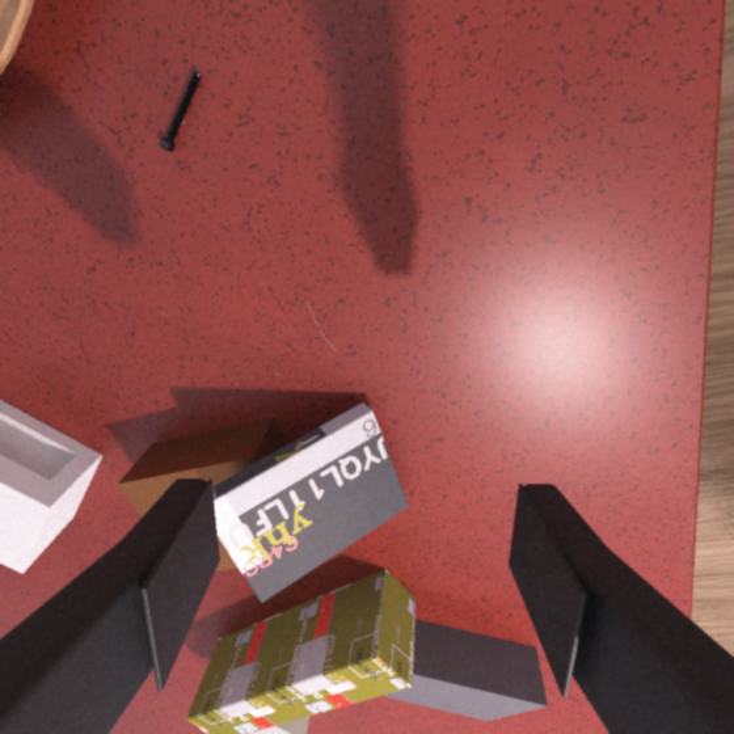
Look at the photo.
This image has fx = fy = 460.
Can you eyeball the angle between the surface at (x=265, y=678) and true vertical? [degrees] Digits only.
0
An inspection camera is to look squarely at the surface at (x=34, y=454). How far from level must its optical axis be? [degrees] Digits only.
0
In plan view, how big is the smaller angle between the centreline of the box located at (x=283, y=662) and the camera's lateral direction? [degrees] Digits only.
39
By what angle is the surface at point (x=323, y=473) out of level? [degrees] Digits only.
34
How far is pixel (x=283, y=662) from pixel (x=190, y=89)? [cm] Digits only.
28
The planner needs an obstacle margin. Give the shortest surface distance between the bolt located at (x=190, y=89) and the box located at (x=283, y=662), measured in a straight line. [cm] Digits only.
23
